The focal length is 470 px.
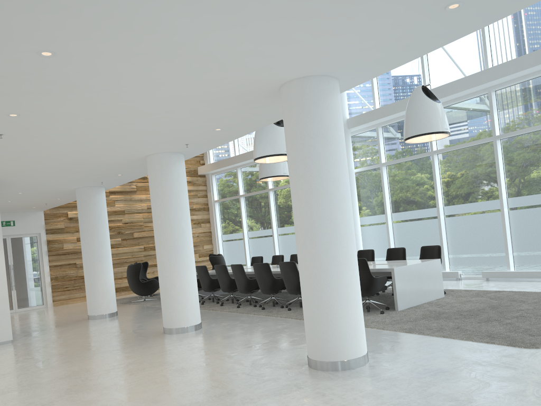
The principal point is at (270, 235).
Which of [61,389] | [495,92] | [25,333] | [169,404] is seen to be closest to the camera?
[169,404]

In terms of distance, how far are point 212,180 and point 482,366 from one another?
1520 centimetres

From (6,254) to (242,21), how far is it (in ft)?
44.8

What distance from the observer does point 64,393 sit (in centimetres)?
511

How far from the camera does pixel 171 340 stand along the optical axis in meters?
7.44

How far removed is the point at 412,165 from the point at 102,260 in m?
8.15

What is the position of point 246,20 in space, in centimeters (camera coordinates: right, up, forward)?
(-18, 162, 354)

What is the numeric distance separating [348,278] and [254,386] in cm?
146

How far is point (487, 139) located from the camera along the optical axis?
10.5 metres

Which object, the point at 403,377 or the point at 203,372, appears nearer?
the point at 403,377

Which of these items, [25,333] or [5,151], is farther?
[25,333]

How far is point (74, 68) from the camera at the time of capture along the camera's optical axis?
410cm

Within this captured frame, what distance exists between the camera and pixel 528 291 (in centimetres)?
863

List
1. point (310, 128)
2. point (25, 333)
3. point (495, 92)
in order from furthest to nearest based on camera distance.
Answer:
point (495, 92) > point (25, 333) > point (310, 128)

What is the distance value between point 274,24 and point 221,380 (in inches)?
138

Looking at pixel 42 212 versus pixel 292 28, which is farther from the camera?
pixel 42 212

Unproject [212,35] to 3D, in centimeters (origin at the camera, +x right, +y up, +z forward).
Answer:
(-46, 159, 373)

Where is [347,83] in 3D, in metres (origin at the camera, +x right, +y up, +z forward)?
(0.87, 1.72, 5.29)

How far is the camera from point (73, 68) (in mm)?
4101

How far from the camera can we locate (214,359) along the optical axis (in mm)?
5947

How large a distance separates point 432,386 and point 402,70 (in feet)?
33.4

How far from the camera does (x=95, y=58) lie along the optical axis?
3.93 metres

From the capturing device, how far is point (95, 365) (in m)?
6.28
